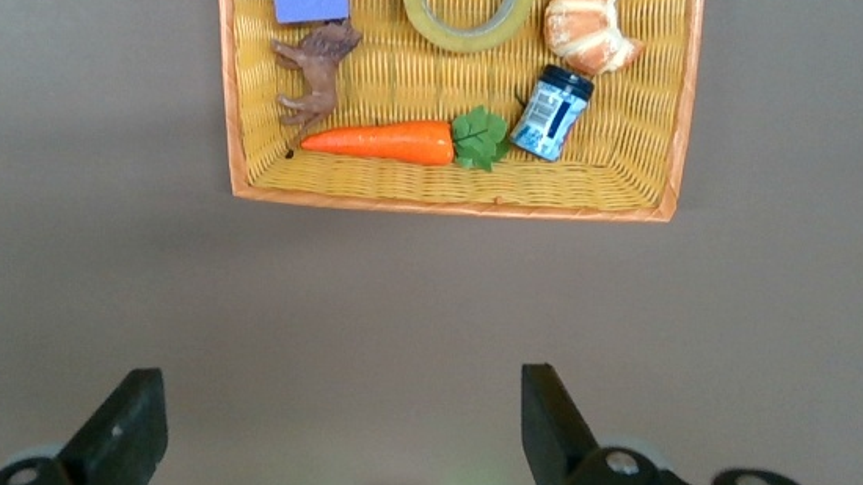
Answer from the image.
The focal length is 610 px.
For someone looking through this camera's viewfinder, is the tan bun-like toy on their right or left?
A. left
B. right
B
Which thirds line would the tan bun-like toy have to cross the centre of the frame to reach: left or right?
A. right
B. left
B
